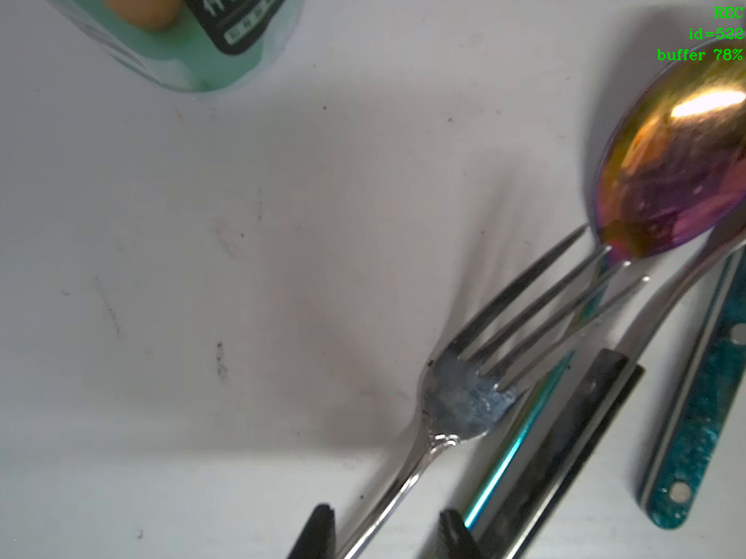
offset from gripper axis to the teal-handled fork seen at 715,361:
Right by 9.4 cm, up by 2.7 cm.
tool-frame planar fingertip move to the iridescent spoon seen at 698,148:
Right by 7.8 cm, up by 8.0 cm.
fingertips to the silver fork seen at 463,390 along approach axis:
3.1 cm.
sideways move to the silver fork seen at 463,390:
Right by 2.3 cm.
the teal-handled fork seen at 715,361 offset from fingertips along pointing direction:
2.8 cm.
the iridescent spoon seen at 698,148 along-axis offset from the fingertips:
3.9 cm.
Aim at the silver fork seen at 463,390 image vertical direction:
Up.
